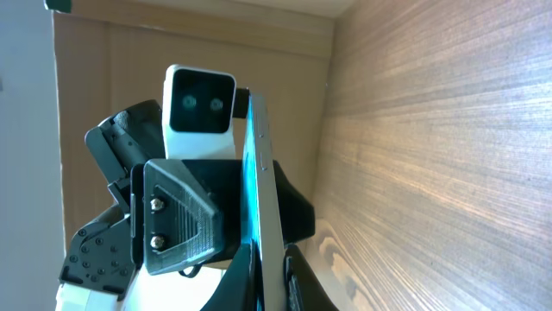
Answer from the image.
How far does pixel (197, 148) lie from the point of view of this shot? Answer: 0.187 m.
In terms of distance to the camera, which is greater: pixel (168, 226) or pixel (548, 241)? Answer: Pixel (548, 241).
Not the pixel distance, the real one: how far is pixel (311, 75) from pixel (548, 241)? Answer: 0.660 m.
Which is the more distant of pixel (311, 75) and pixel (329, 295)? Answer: Pixel (311, 75).
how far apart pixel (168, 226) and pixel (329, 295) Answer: 0.650 m.
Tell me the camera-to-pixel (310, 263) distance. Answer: 0.843 m.
